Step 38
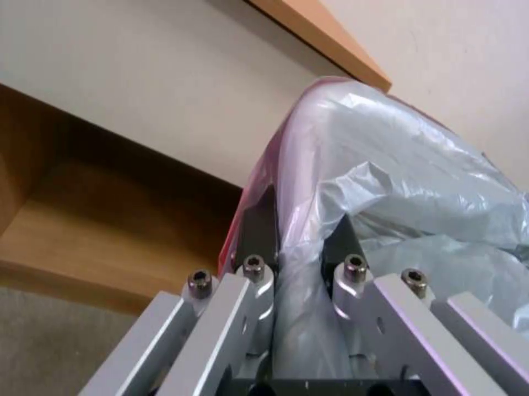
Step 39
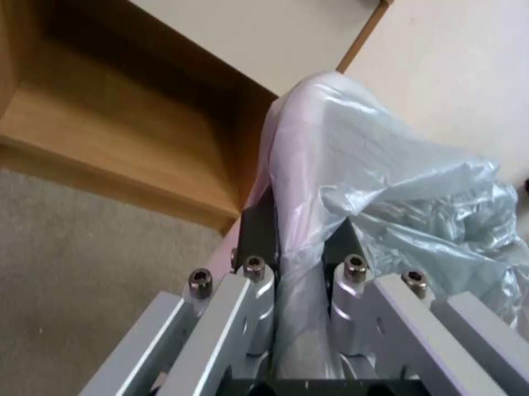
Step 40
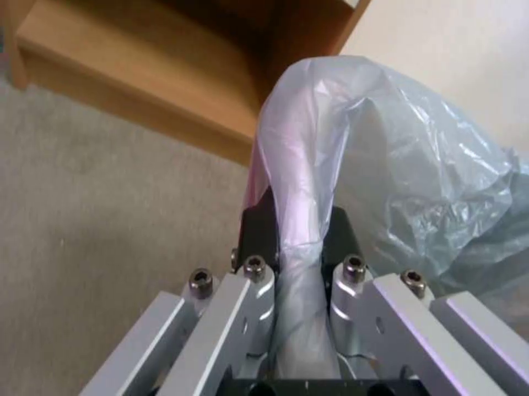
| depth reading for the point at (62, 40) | 0.371 m |
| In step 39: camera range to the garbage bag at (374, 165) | 0.138 m |
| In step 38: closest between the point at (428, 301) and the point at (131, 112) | the point at (428, 301) |
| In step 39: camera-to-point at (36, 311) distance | 0.358 m |
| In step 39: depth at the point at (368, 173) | 0.136 m |
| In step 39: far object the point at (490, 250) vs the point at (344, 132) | the point at (490, 250) |
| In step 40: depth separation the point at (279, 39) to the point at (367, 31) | 0.175 m |
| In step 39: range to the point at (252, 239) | 0.110 m |
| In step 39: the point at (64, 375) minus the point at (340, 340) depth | 0.249 m |
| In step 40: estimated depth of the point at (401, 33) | 0.737 m |
